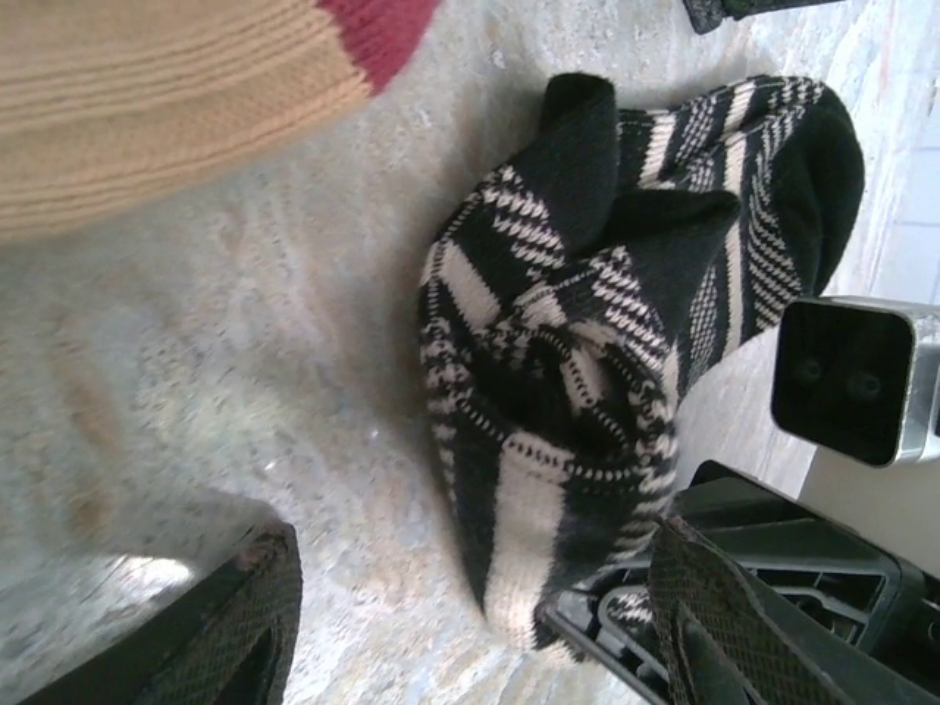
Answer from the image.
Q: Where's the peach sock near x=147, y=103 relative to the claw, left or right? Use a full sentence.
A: Measured against the claw, the peach sock near x=147, y=103 lies left.
